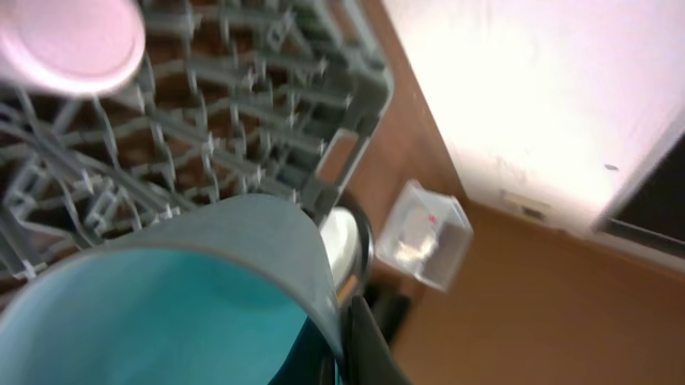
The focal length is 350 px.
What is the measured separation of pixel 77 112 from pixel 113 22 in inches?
4.51

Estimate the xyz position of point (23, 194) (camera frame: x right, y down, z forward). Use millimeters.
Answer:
(-210, 0, 225)

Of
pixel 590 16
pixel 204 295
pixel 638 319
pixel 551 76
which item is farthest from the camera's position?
pixel 638 319

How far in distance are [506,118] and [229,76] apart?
491 millimetres

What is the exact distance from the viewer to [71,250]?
0.260m

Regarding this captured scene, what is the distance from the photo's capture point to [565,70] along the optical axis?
43.2 centimetres

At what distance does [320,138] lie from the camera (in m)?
0.405

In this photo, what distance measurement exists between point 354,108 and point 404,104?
25.1cm

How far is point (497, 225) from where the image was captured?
1182 millimetres

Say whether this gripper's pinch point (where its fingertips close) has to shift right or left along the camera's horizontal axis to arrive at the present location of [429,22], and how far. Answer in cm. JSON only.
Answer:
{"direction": "right", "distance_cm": 11.8}

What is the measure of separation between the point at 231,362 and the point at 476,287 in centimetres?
114.2

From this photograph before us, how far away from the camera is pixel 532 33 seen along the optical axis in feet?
1.313

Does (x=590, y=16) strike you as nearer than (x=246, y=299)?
No

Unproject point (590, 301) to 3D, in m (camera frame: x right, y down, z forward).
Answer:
(0.721, 0.314, 1.005)

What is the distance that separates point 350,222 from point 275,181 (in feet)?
0.750

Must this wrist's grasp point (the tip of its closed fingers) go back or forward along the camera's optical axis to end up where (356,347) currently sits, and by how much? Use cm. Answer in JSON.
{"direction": "back", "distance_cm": 2.9}

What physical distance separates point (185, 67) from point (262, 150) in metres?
0.126

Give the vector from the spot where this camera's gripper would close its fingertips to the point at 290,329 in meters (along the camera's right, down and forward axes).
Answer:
(-0.021, 0.024, 0.051)

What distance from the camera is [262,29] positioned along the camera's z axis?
0.320 m

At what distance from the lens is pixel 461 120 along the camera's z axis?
698 millimetres

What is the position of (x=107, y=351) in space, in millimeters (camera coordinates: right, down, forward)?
(-77, 51, 112)

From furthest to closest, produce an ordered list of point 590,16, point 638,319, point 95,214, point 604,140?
point 638,319 > point 604,140 > point 590,16 > point 95,214

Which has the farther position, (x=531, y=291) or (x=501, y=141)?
(x=531, y=291)

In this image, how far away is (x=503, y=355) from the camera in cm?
104.5

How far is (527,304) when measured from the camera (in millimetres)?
1067

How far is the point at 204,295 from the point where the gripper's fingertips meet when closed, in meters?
0.076

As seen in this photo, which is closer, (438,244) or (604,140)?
(604,140)
